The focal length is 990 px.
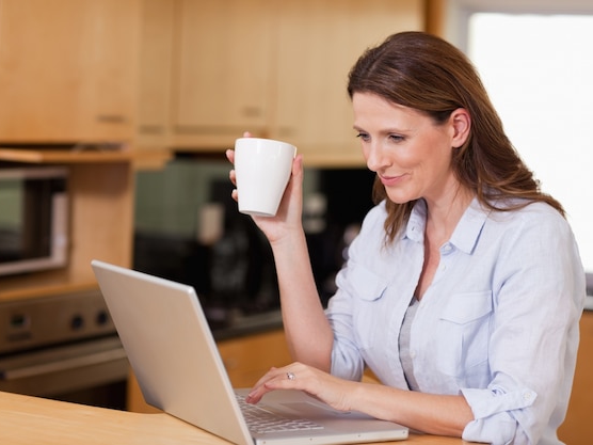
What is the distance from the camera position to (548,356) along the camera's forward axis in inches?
63.5

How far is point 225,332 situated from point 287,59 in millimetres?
1128

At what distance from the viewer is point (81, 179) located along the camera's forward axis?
131 inches

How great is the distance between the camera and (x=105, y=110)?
3.05 meters

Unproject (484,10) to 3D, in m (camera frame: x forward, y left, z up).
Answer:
(4.72, -0.90, 1.01)

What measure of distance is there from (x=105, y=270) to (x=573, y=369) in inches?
33.2

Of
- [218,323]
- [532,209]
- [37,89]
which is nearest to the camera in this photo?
[532,209]

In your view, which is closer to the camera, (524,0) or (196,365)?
(196,365)

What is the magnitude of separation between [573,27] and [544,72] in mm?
241

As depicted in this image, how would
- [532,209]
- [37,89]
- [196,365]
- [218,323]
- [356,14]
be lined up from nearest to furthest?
[196,365] → [532,209] → [37,89] → [218,323] → [356,14]

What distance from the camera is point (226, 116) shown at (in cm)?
367

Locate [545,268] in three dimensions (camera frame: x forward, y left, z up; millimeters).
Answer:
(1656, -418, -77)

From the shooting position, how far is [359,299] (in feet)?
6.58

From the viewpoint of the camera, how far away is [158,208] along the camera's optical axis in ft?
13.1

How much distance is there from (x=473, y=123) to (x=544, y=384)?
501 mm

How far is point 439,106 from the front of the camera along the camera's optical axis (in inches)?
69.5

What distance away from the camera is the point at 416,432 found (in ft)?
5.33

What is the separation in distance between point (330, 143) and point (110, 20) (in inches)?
55.7

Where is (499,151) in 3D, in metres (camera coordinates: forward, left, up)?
(1.85, -0.38, 0.13)

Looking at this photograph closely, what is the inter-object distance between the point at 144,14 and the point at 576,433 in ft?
8.19

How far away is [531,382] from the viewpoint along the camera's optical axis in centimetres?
160

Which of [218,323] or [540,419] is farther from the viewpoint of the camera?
[218,323]

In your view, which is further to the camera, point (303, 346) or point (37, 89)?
point (37, 89)
